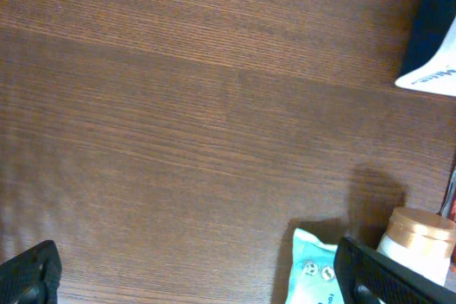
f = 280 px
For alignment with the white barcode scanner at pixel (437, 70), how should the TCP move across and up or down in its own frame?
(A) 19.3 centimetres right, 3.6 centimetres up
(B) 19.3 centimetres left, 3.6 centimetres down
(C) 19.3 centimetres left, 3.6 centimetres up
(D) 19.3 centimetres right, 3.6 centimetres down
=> A
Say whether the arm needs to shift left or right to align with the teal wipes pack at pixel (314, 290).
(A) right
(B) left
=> A
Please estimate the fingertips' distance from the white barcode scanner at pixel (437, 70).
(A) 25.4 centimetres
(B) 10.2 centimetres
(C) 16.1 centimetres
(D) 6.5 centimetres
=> A
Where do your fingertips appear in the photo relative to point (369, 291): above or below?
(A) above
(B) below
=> A
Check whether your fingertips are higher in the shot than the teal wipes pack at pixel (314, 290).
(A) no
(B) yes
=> B
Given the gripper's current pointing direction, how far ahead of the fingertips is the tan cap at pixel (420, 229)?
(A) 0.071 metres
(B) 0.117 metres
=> B
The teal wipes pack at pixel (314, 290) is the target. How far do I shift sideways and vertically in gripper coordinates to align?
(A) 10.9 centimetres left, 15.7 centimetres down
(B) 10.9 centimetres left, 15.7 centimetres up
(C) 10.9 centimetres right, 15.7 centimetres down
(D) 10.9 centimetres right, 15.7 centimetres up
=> C
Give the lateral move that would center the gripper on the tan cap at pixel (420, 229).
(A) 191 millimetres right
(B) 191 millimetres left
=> A
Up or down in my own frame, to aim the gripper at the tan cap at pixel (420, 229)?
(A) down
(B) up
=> A
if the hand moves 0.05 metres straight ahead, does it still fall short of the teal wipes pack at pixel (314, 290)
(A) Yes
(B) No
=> A
